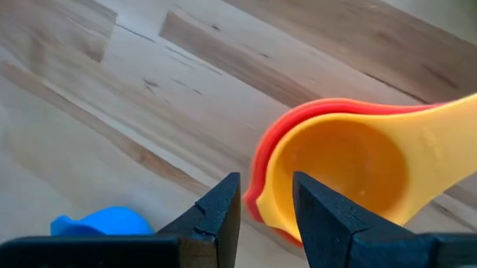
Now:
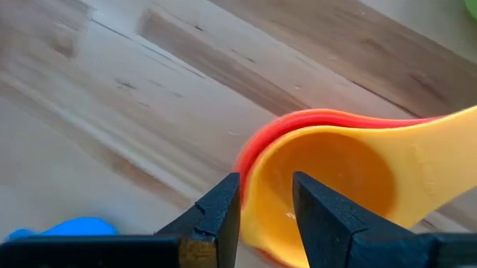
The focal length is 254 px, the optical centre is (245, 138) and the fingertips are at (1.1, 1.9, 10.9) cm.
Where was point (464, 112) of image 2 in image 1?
[470, 98]
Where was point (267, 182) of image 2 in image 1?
[283, 167]
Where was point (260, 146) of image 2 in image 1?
[276, 133]
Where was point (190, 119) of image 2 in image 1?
[209, 114]
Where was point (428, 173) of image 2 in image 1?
[438, 155]
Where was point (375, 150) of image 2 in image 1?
[385, 135]
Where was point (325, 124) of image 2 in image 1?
[337, 112]
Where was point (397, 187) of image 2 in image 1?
[408, 170]
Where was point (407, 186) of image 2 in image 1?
[416, 167]
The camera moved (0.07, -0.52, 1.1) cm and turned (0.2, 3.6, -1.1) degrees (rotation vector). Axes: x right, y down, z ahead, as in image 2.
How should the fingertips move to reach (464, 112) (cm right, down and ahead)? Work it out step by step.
In image 1: (470, 98)
Lens distortion: small
Without the rotation = (470, 98) rotated by (-0.2, -3.6, 1.1) degrees = (444, 105)
Shift in x = 444 − 464 = -20 px
Pixels from centre = 444 − 245 = 199 px
Depth = (focal length × move right − pixels from centre × move ahead) / shift = (254 × 0.07 − 199 × 1.1) / (-20) = (17.78 − 218.9) / (-20) = -201.12 / (-20) = 10.1 cm
Right of the camera = (x − centre x) × depth / focal length = (464 − 245) × 10.1 / 254 = 8.7 cm
Down from the camera = (y − centre y) × depth / focal length = (112 − 138) × 10.1 / 254 = -1.0 cm
Offset = (right, down, depth) − fingertips = (8.7, -1.0, 10.1) − (1.1, 1.9, 10.9) = (7.6, -2.9, -0.8) cm
Would the fingertips close on that exact spot? no
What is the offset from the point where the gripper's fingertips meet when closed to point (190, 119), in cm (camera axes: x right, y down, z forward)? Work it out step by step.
In image 1: (209, 114)
Lens distortion: small
Without the rotation = (209, 114) rotated by (-0.2, -3.6, 1.1) degrees = (193, 114)
Shift in y = 114 − 119 = -5 px, too small to triangulate
Depth ≈ 18.6 cm
Right of the camera = (x − centre x) × depth / focal length = (190 − 245) × 18.6 / 254 = -4.0 cm
Down from the camera = (y − centre y) × depth / focal length = (119 − 138) × 18.6 / 254 = -1.4 cm
Offset = (right, down, depth) − fingertips = (-4.0, -1.4, 18.6) − (1.1, 1.9, 10.9) = (-5.1, -3.3, 7.7) cm
Would the fingertips close on that exact spot? no
